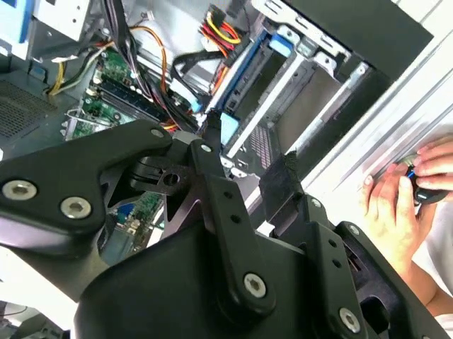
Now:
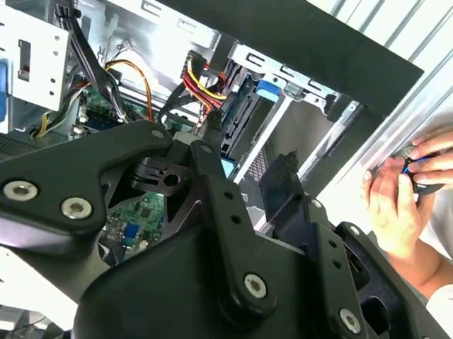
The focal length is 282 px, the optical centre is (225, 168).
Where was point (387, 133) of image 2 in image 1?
[393, 136]
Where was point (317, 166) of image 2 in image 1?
[321, 130]
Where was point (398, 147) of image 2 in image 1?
[402, 155]
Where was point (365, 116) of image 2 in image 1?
[373, 81]
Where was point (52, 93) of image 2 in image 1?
[74, 21]
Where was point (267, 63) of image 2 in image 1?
[283, 11]
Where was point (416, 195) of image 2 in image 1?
[416, 206]
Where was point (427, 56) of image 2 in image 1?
[437, 62]
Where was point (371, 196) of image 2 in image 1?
[371, 201]
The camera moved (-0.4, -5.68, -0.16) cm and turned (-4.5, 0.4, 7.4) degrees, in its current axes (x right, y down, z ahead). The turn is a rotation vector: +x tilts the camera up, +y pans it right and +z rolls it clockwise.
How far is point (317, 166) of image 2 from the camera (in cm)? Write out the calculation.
In image 1: (321, 130)
Lens distortion: small
Without the rotation = (321, 130) rotated by (4.5, -0.4, -7.4) degrees = (313, 95)
Disparity in y = 95 − 166 = -71 px
Pixels from centre = 95 − 168 = -73 px
Depth = (focal length × move down − pixels from centre × move ahead) / disparity = (282 × (-5.68) − (-73) × (-0.16)) / (-71) = (-1601.76 − 11.68) / (-71) = -1613.44 / (-71) = 22.7 cm
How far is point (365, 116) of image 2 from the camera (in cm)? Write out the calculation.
In image 1: (373, 81)
Lens distortion: small
Without the rotation = (373, 81) rotated by (4.5, -0.4, -7.4) degrees = (361, 38)
Disparity in y = 38 − 116 = -78 px
Pixels from centre = 38 − 168 = -130 px
Depth = (focal length × move down − pixels from centre × move ahead) / disparity = (282 × (-5.68) − (-130) × (-0.16)) / (-78) = (-1601.76 − 20.8) / (-78) = -1622.56 / (-78) = 20.8 cm
